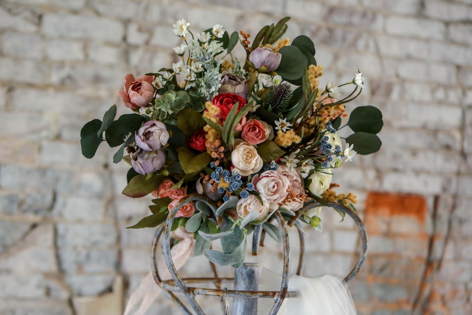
What's the distance from my viewpoint to the coral rose seen at (137, 91) in centimeters?
Answer: 86.9 cm
please estimate depth for the point at (164, 190)
Measure in centimeters.
Answer: 88.4 cm
Estimate how far from the lens the green leaf seen at (227, 256) is. Measure in centimeters.
Answer: 83.5 cm
